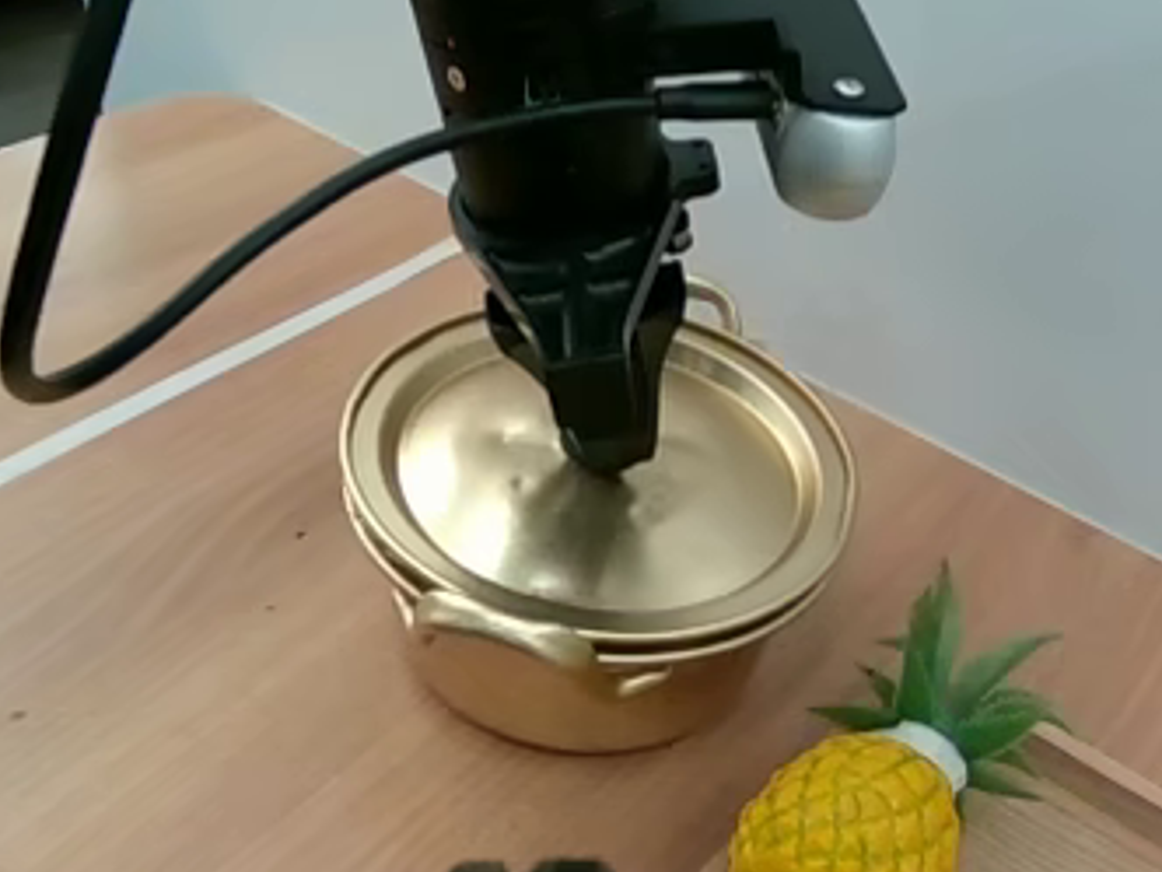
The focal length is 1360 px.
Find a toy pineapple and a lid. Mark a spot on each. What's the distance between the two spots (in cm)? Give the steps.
Toy pineapple: at (848, 845), depth ≈ 36.1 cm
Lid: at (666, 555), depth ≈ 42.3 cm
Offset in the image plane ≈ 9.1 cm
Depth offset = 42.3 - 36.1 = 6.2 cm
Straight-line distance = √(offset in the image plane² + depth offset²) = √(9.1² + 6.2²) = 11.0 cm
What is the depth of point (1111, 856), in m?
0.442
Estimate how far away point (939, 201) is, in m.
0.556
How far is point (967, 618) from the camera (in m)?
0.534
